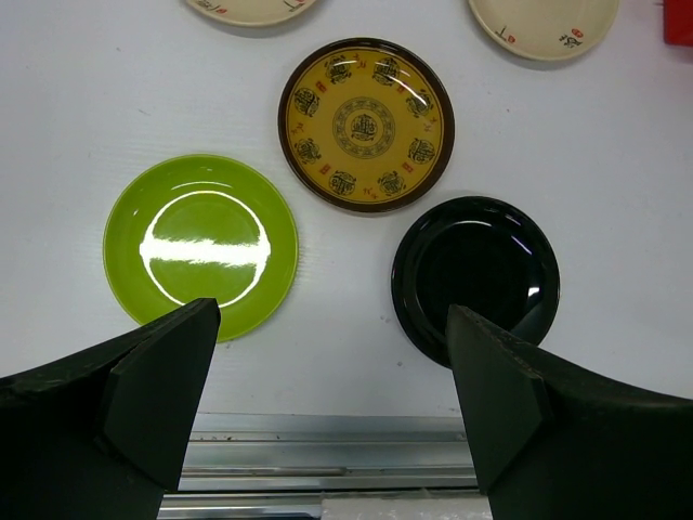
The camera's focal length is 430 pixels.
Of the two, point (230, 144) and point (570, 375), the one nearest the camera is point (570, 375).
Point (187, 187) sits 0.34 metres from the camera.
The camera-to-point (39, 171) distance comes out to 0.34 metres.
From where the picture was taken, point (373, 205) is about 0.36 metres away.
